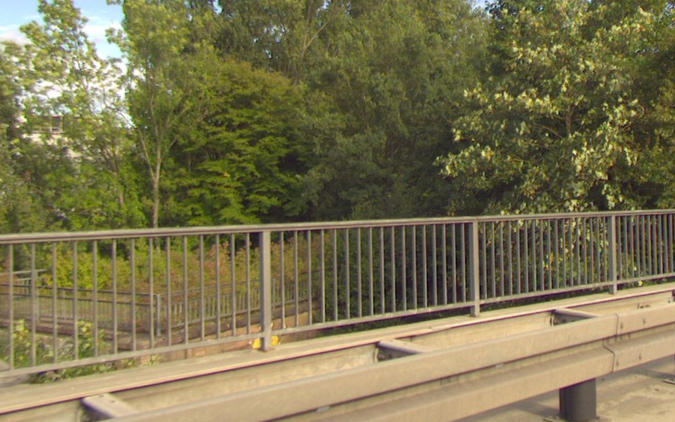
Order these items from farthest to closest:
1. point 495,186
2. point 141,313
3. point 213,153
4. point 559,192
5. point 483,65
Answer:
point 213,153, point 483,65, point 495,186, point 141,313, point 559,192

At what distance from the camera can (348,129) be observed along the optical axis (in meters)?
36.7

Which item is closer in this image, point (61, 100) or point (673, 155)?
point (673, 155)

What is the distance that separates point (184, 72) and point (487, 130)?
1689 cm

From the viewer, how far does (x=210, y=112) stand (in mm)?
37836

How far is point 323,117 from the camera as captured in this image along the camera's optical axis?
3377 centimetres

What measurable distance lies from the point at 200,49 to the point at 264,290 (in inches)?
575

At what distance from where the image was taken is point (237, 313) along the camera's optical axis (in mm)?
22484

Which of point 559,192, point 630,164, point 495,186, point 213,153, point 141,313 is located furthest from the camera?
point 213,153

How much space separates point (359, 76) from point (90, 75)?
1224 cm

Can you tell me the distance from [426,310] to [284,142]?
16.6 metres

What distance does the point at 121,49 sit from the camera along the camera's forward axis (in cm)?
3306

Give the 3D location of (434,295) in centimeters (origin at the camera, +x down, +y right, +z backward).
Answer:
(275, 331, -2497)

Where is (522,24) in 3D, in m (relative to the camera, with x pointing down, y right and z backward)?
(-5.94, 6.15, -23.88)

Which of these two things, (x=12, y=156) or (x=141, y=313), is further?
(x=12, y=156)

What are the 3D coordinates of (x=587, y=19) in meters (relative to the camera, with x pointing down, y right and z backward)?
(-4.88, 6.65, -19.01)

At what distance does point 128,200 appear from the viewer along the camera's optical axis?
115 ft

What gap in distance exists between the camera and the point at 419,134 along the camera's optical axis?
34.1 m

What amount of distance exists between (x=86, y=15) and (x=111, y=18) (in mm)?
1456

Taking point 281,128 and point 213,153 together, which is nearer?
point 281,128

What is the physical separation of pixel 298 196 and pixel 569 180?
21.0 meters

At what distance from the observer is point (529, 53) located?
60.2 ft

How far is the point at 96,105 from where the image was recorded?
33.4 meters
